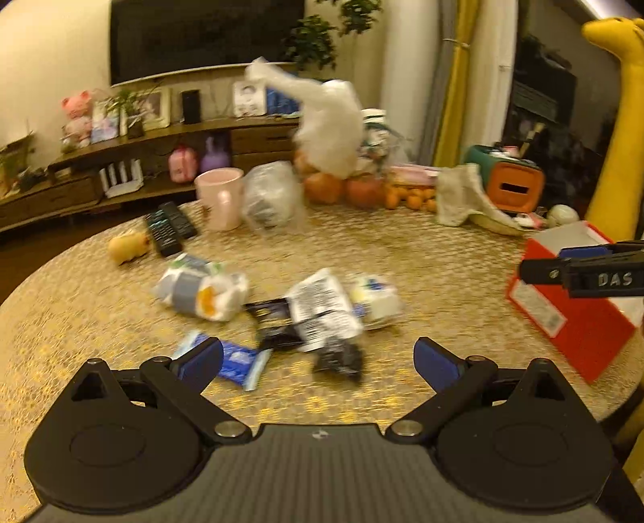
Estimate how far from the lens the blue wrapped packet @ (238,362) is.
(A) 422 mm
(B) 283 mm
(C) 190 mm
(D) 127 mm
(B)
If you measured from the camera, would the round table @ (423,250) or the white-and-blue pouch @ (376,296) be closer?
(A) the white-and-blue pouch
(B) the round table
(A)
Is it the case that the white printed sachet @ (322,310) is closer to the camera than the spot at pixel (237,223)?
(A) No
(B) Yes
(B)
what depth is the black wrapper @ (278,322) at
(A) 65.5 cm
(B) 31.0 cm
(B)
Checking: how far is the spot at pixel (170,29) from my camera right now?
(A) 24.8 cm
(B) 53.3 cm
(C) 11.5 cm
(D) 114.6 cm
(D)
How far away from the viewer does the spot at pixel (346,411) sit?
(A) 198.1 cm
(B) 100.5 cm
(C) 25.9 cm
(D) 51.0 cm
(C)
